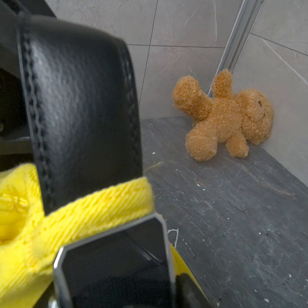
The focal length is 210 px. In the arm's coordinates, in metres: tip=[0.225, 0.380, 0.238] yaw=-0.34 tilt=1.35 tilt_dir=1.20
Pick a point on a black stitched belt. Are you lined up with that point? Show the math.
Black stitched belt: at (83, 103)
Going straight down, the gripper lands at: (127, 282)
Error right in the picture: about -0.023 m
Error up in the picture: about 0.020 m
Picture right, in the arm's axes = (cos(yaw), sin(yaw)) = (cos(-0.34), sin(-0.34)) = (0.943, -0.333)
Picture up, in the arm's axes = (-sin(yaw), cos(yaw)) = (0.333, 0.943)
Move = error right * picture right + error up * picture up = -0.023 * (0.943, -0.333) + 0.020 * (0.333, 0.943) = (-0.015, 0.027) m
Target = tip + move = (0.225, 0.380) + (-0.015, 0.027) = (0.210, 0.407) m
Length of the move = sqrt((-0.015)^2 + 0.027^2) = 0.031 m
Lined up (within 0.02 m)? 0.031 >= 0.02, so no
